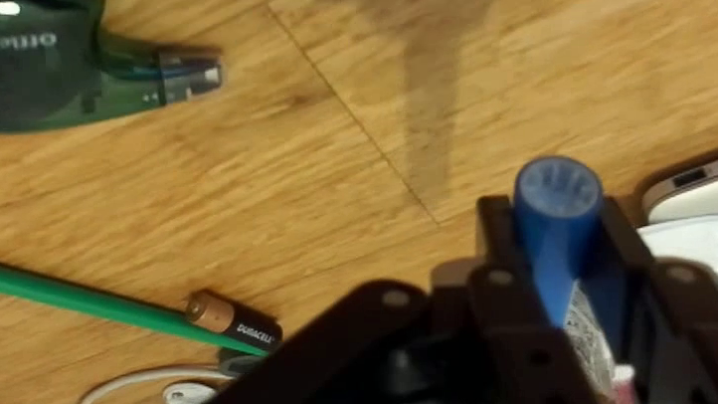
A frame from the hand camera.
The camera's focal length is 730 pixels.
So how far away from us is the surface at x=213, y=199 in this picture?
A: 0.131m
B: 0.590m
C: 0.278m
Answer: C
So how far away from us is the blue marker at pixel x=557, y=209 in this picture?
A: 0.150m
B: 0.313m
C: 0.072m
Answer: A
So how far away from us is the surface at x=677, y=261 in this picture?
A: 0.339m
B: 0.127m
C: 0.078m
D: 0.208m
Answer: B
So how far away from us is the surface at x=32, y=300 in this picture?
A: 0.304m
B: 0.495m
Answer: A
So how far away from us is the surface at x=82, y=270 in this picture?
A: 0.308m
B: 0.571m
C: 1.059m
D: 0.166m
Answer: A
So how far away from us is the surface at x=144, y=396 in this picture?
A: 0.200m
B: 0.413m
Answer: B
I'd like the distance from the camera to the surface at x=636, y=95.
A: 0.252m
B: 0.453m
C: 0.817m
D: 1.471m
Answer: A
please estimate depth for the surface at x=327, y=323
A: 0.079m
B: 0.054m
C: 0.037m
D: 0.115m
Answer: D
